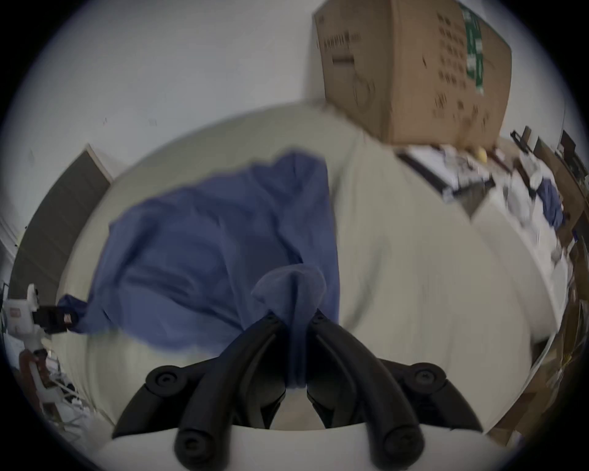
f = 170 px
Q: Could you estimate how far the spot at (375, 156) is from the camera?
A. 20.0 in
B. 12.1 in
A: B
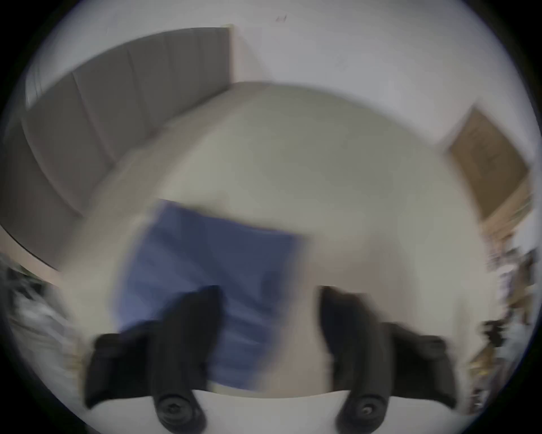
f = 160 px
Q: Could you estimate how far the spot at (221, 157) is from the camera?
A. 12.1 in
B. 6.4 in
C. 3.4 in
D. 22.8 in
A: A
